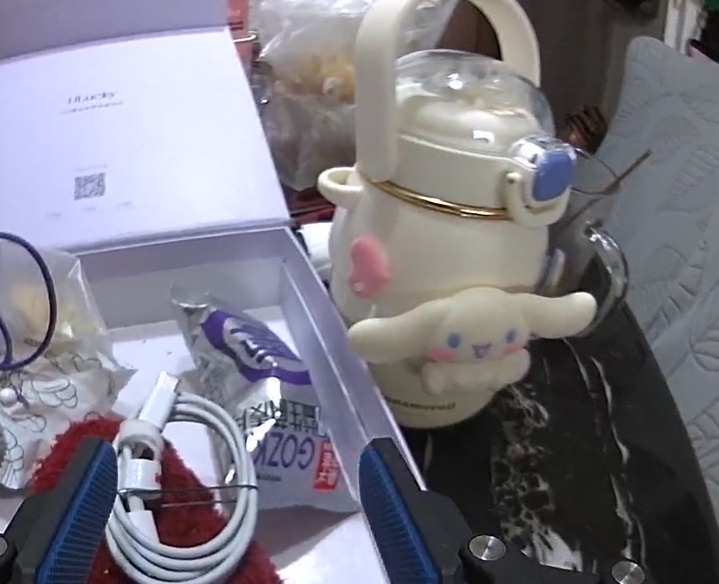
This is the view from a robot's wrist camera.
delta depth the point at 640,64 vs the point at 110,329?
a. 23.2 cm b. 81.5 cm c. 43.5 cm
Answer: c.
How far from the point at 325,267 is the point at 345,216?
a. 14.4 cm b. 10.2 cm
Answer: b.
what's the real distance the point at 526,261 to the point at 110,329
a. 22.7 cm b. 14.9 cm
Answer: a.
Given the point at 526,261 and the point at 325,267, return the one farther from the camera.
a. the point at 526,261 b. the point at 325,267
Answer: b.
Estimate how far the point at 640,64 lies from the point at 403,378 in the physical scene.
a. 368.6 cm b. 172.5 cm c. 37.8 cm d. 80.7 cm
Answer: d.
depth check: the point at 345,216 vs the point at 167,77, which is farther
a. the point at 167,77 b. the point at 345,216
Answer: a.
What's the range from the camera to the point at 403,378?
a. 9.7 cm b. 20.0 cm
Answer: b.
